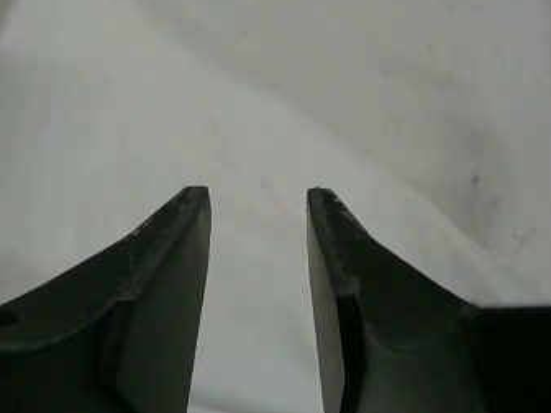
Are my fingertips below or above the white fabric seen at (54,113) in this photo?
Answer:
below
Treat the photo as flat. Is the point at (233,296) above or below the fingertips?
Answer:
below
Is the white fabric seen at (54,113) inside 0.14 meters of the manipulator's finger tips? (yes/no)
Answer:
yes
